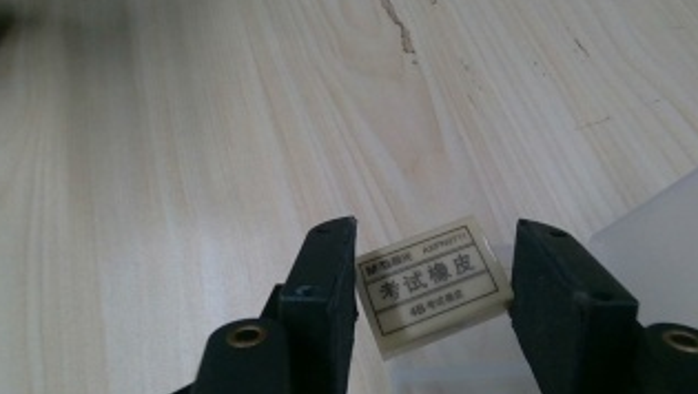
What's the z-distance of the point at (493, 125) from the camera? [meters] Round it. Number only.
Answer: 0.22
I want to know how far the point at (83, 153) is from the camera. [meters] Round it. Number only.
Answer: 0.23
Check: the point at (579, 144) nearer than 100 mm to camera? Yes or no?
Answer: no
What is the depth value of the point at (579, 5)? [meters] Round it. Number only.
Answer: 0.25
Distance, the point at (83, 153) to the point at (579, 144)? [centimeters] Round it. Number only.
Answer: 22
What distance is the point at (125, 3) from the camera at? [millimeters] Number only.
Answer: 279
